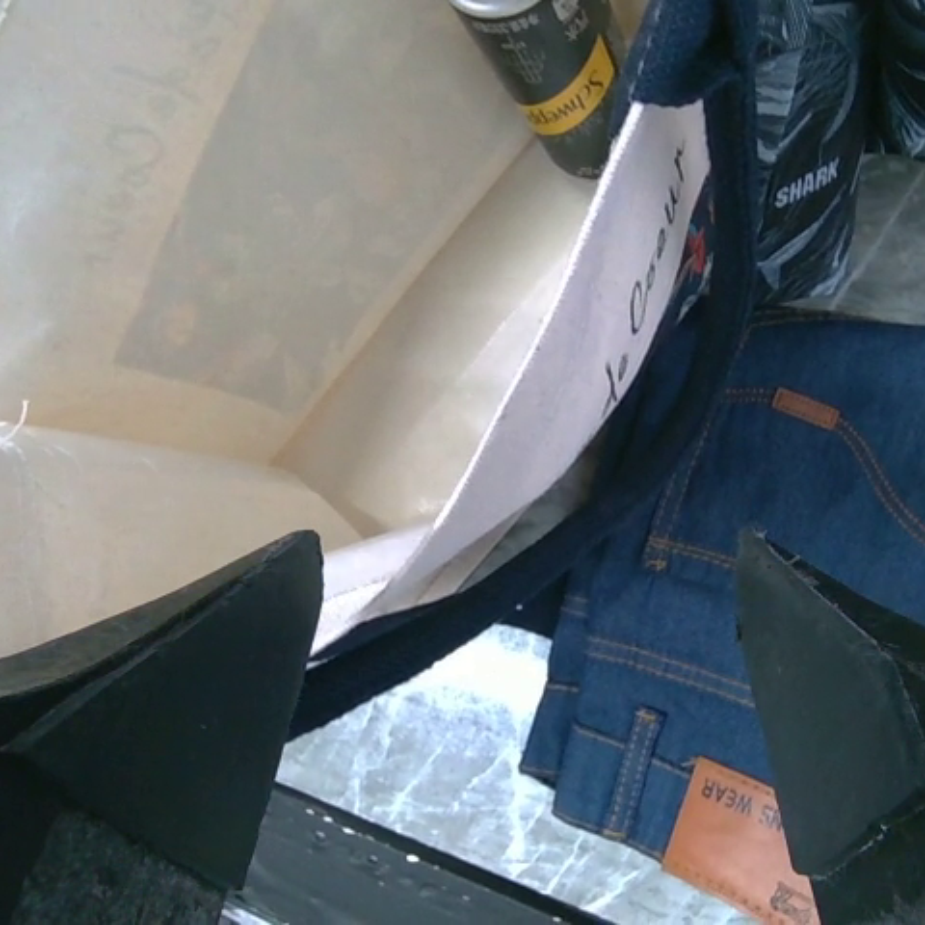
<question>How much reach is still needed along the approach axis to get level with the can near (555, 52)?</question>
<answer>about 9.2 in</answer>
